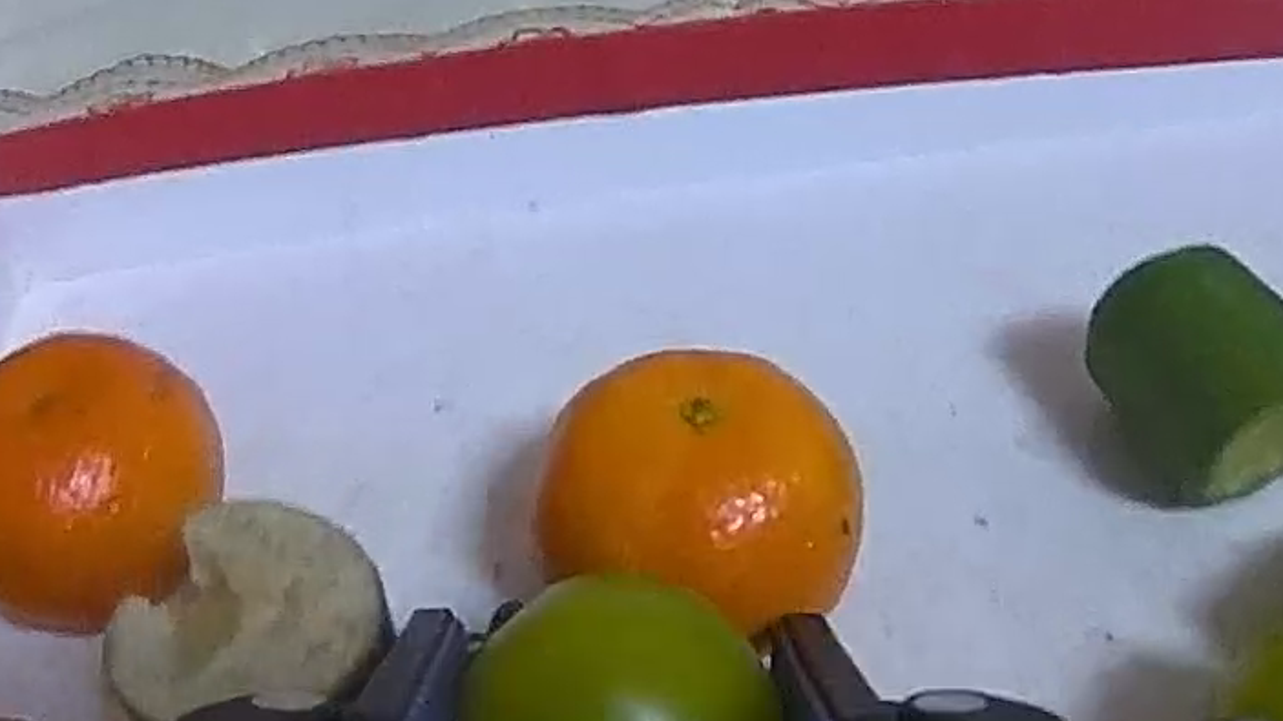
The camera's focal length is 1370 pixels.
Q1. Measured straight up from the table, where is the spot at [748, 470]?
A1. Measured up from the table, the spot at [748, 470] is at 37 mm.

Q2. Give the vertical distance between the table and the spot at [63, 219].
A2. The spot at [63, 219] is 16 mm above the table.

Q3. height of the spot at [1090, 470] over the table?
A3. The spot at [1090, 470] is 0 mm above the table.

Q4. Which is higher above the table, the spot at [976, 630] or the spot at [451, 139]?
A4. The one that's higher is the spot at [451, 139].

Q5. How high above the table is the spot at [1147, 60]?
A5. Measured up from the table, the spot at [1147, 60] is at 21 mm.

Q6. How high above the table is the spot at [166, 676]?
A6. The spot at [166, 676] is 35 mm above the table.

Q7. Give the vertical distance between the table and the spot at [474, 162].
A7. The spot at [474, 162] is 15 mm above the table.

